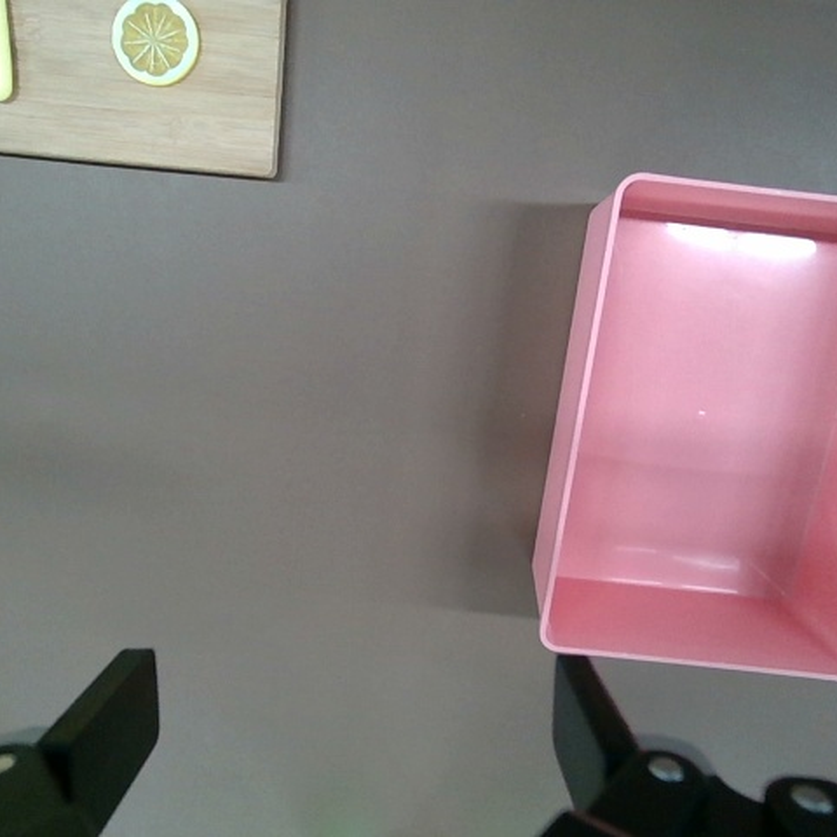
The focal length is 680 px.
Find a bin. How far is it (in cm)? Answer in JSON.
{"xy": [569, 435], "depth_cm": 46.5}
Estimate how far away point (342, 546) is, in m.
0.564
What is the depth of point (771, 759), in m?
0.601
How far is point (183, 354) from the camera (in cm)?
52.8
